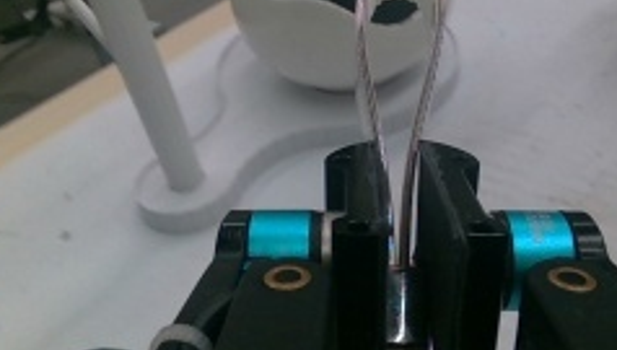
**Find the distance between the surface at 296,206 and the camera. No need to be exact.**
31 centimetres

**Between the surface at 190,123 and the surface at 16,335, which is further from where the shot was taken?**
the surface at 190,123

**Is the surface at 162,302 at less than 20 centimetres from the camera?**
no

